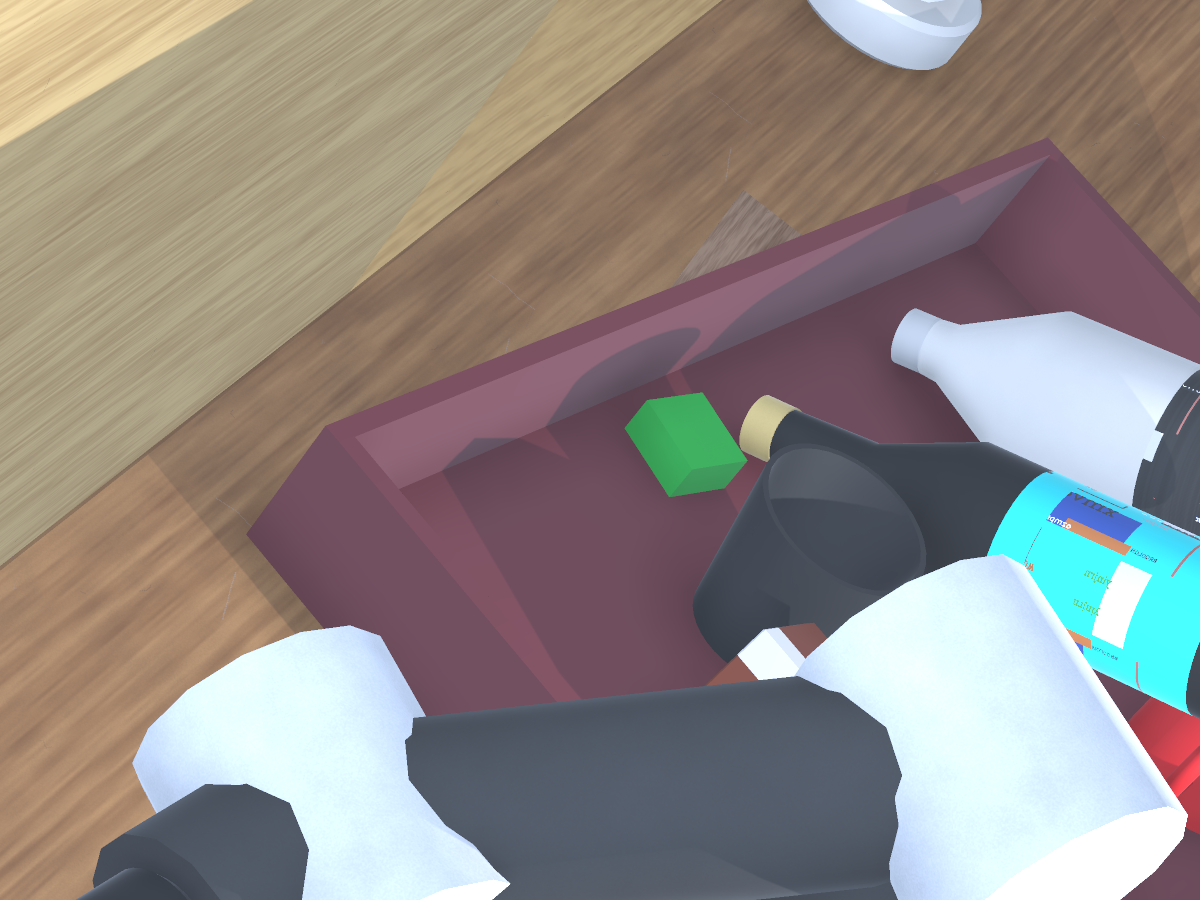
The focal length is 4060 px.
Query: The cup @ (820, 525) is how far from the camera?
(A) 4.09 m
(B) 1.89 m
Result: (B)
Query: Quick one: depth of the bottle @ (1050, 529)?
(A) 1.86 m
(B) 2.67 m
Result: (A)
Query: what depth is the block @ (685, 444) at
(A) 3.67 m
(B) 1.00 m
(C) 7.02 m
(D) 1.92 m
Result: (D)
